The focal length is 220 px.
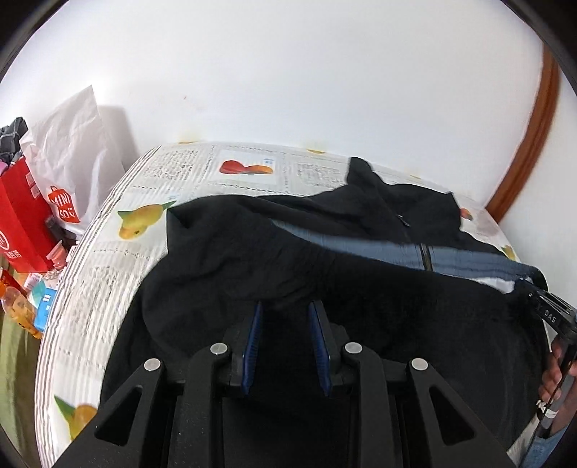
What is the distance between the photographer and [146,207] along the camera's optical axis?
0.788 feet

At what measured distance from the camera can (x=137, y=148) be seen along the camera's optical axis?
0.365 meters

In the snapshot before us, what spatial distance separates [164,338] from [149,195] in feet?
0.697

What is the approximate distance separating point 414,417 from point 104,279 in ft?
0.853

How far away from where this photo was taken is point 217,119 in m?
0.350

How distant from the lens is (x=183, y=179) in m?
0.288

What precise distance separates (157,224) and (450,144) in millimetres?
614

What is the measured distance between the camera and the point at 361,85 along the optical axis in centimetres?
30.8

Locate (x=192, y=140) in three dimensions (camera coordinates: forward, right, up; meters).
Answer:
(0.375, -0.185, 0.215)

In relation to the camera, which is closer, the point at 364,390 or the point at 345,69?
the point at 364,390

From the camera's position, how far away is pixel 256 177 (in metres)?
0.315

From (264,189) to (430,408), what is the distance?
0.293 metres

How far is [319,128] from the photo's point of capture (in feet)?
1.238

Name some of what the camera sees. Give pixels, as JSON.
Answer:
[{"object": "black jacket", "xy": [252, 259]}]

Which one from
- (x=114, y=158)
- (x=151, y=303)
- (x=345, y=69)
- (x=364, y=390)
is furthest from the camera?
(x=114, y=158)

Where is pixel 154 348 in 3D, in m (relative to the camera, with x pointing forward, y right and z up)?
(0.125, -0.092, -0.070)

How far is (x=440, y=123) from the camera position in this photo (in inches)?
13.63

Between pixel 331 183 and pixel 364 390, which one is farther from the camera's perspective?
pixel 331 183
